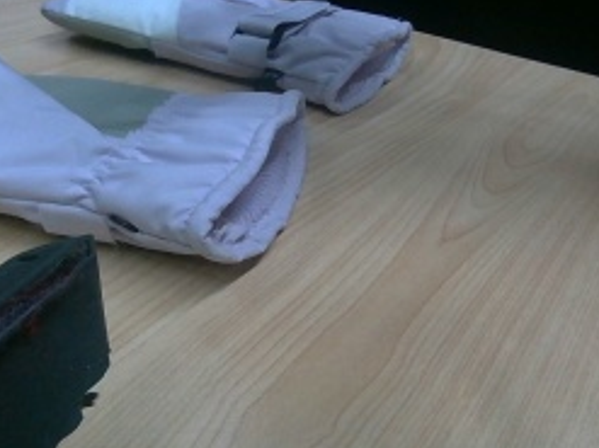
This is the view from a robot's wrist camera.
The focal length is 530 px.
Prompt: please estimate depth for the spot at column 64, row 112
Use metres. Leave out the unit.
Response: 0.206

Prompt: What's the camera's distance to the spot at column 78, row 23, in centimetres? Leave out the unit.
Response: 35.6

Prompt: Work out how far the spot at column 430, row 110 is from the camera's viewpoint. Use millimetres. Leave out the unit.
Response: 309

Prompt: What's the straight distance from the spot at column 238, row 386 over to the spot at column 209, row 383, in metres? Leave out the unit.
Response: 0.009

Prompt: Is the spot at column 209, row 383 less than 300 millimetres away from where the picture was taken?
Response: yes

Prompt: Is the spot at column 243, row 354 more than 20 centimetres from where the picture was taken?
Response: no

